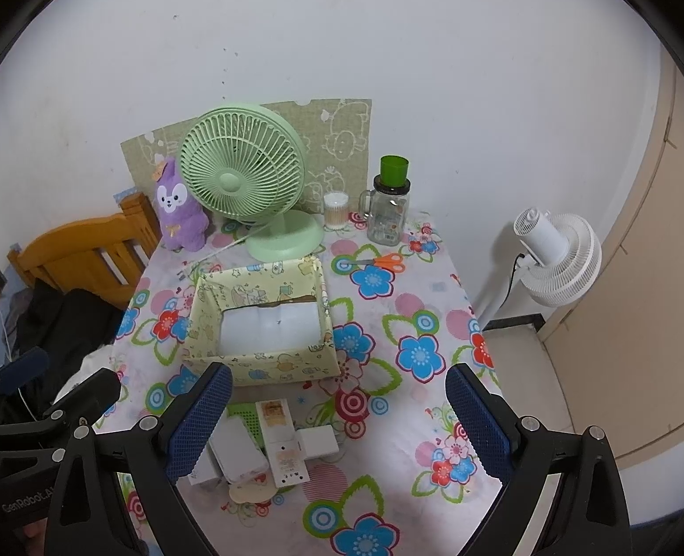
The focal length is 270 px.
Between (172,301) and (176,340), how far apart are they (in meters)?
0.097

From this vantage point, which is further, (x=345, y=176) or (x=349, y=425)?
(x=345, y=176)

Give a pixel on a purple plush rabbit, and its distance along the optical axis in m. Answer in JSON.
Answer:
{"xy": [180, 208], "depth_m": 0.508}

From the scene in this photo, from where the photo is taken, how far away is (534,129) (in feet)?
1.639

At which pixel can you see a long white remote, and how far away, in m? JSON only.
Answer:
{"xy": [281, 442], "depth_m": 0.291}

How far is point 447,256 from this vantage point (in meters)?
0.560

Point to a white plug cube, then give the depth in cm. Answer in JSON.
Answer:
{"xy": [318, 442], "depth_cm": 28.6}

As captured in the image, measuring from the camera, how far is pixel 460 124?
1.684ft

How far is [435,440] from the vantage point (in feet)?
1.014

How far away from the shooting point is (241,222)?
645mm

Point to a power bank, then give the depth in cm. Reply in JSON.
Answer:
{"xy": [239, 456], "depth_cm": 25.8}

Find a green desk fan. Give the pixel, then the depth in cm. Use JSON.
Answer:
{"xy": [248, 173], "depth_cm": 35.1}

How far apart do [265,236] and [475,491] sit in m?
0.608

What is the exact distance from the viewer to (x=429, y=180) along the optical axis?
62.5 cm

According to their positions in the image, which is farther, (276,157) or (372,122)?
(372,122)

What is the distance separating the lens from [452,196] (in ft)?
2.164

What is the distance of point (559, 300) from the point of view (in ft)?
1.783

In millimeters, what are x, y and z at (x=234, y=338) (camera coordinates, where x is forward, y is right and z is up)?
(415, -178, -99)

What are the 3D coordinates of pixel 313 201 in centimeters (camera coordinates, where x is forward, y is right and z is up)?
(64.7, -6.9, 18.9)

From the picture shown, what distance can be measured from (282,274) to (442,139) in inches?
18.65

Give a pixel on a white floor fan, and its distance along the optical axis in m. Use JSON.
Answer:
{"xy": [556, 257], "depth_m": 0.556}

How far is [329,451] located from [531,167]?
0.820 meters

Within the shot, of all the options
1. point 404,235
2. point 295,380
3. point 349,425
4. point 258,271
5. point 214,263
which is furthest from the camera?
point 404,235
